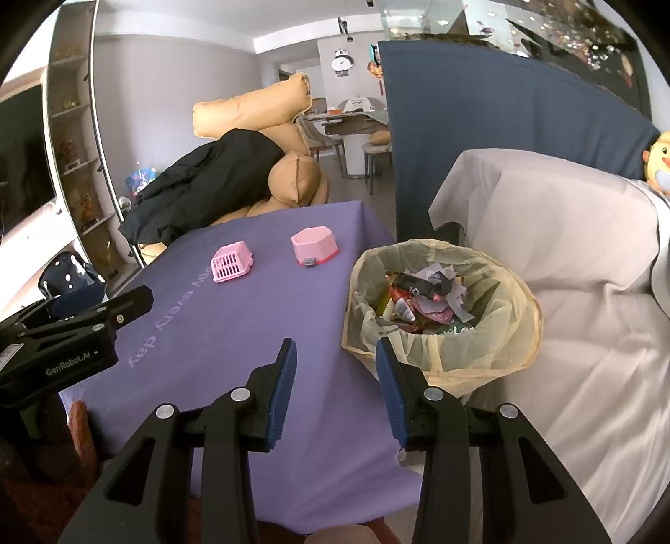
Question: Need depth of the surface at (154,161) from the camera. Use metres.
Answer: 1.857

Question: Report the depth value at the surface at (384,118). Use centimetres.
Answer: 214.6

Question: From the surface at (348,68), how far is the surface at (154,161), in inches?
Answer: 131.0

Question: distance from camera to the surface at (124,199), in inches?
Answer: 61.7

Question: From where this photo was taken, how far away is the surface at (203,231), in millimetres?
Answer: 643

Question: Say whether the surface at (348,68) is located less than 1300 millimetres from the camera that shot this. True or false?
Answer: false

